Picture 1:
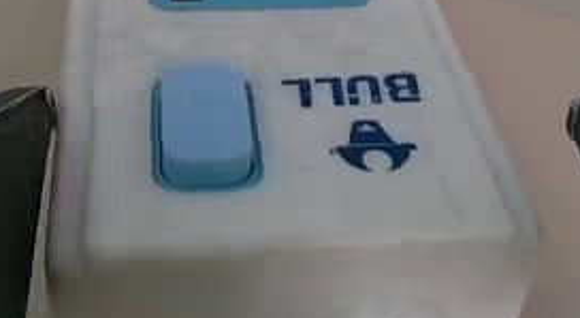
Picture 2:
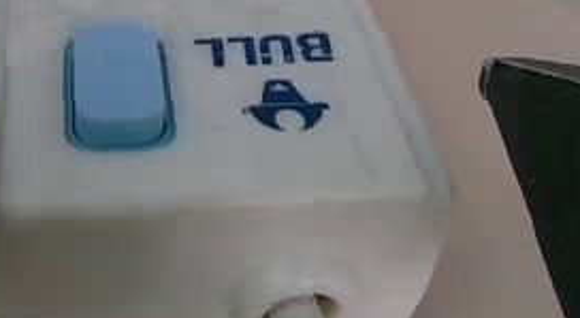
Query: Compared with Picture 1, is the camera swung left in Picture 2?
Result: no
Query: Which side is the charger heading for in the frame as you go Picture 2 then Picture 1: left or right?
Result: right
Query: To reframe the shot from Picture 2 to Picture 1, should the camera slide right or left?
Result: left
